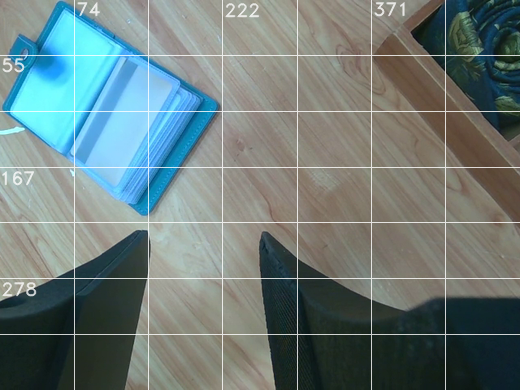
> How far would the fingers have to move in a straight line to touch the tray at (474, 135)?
I'd put it at 17.0 centimetres.
